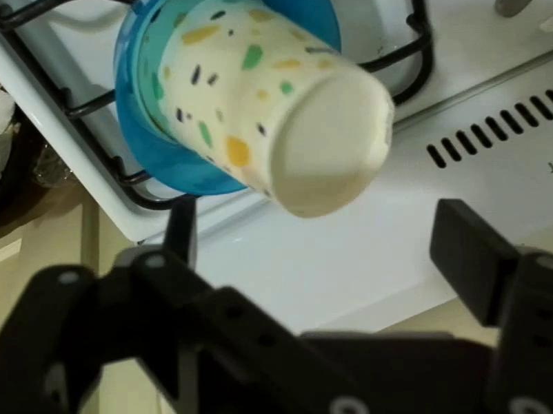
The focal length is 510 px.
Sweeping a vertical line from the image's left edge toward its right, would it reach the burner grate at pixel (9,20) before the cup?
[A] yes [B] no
[A] yes
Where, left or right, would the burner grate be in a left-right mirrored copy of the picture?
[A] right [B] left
[A] right
